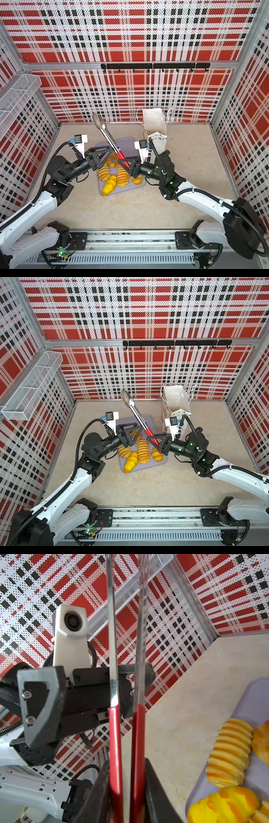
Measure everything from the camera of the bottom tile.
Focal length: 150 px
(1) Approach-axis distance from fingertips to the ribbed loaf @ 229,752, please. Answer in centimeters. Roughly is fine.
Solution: ~15 centimeters.
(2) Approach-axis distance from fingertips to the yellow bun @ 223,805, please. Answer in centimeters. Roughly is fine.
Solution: ~8 centimeters.
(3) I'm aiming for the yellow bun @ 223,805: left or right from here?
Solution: Right.
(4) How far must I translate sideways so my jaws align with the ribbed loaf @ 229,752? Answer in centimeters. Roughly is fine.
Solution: Right by 21 centimeters.
